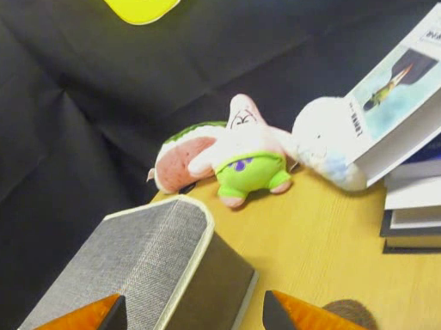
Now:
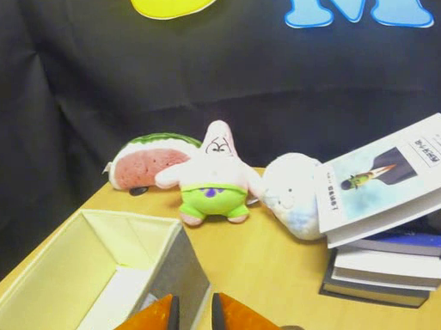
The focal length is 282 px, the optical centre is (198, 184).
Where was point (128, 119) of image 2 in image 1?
[161, 124]
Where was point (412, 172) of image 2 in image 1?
[432, 61]
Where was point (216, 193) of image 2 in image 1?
[245, 165]
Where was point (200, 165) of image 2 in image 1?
[226, 142]
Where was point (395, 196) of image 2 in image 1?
[422, 92]
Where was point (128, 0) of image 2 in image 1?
[115, 15]
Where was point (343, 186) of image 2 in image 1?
[365, 107]
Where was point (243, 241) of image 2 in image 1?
[290, 210]
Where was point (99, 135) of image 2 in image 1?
[143, 148]
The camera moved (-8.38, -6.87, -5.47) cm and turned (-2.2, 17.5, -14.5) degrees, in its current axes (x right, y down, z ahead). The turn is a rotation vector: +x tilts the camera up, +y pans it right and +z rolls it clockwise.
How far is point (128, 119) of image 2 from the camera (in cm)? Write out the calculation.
Same point in image 1: (161, 124)
Lens distortion: too large to triangulate
Depth ~ 89.4 cm
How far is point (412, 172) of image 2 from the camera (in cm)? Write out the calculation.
Same point in image 1: (432, 61)
Lens distortion: too large to triangulate
Depth ~ 27.6 cm
